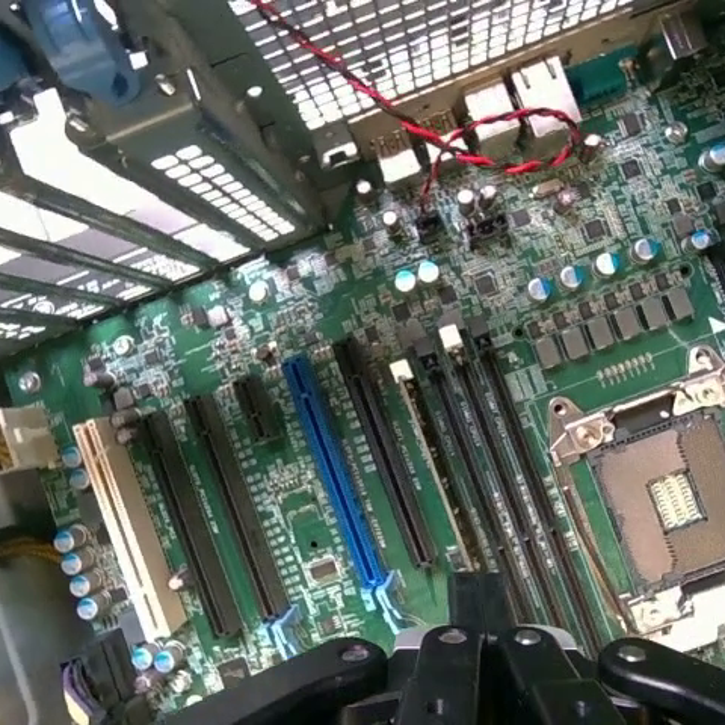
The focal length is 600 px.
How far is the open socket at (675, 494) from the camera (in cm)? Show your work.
True size ≈ 8.7 cm
Edges: (641, 397), (723, 628)
Apparent size = √((723 − 641)² + (628 − 397)²) = 245 px
Distance from the camera = focal length × true size ÷ apparent size = 600 × 8.7 ÷ 245 = 21.3 cm
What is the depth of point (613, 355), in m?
0.224
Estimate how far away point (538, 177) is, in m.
0.227
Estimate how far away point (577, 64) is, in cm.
21.1
